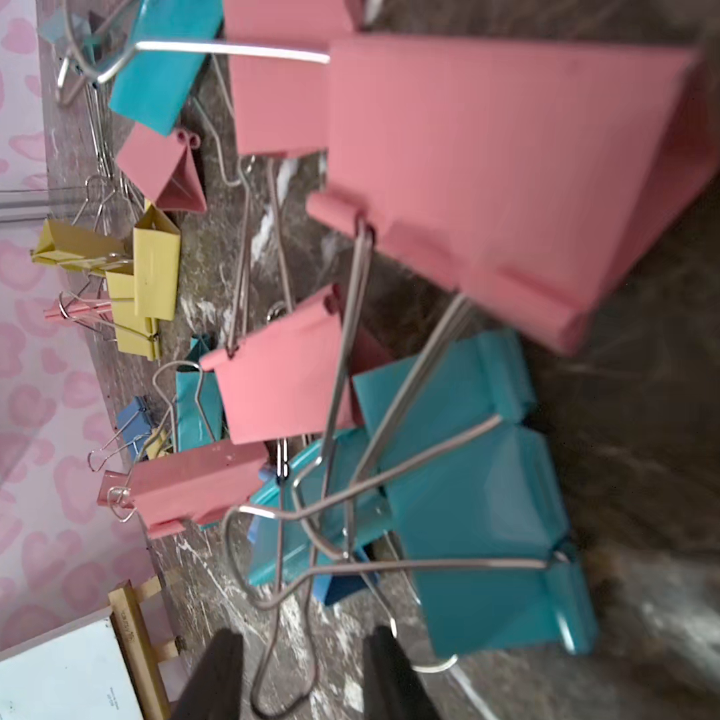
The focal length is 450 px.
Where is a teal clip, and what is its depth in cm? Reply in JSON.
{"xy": [480, 504], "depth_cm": 7.6}
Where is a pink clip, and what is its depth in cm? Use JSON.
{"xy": [520, 186], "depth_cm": 5.2}
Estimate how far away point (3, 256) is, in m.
0.632
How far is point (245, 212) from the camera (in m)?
0.146
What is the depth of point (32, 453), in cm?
61.8
